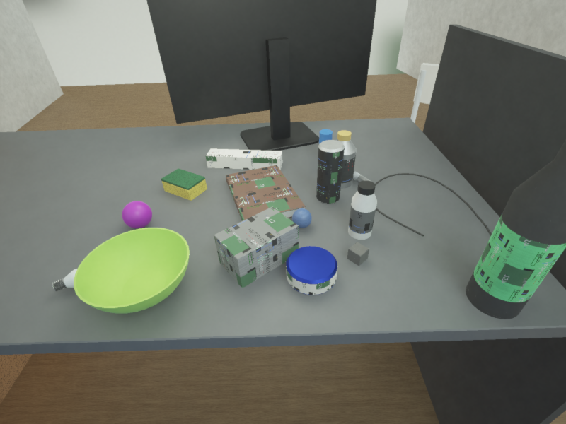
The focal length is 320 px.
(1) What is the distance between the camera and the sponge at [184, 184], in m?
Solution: I'd estimate 0.729 m.
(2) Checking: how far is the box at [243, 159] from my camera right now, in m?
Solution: 0.829 m, roughly.
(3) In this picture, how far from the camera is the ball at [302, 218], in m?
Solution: About 0.621 m from the camera.
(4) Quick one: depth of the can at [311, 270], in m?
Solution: It's 0.509 m away.
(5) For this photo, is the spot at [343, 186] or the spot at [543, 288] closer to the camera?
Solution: the spot at [543, 288]
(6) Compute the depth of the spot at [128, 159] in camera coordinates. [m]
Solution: Close to 0.915 m.
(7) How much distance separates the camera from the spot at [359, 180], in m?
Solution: Around 0.766 m.
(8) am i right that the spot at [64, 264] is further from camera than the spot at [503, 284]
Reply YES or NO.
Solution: YES
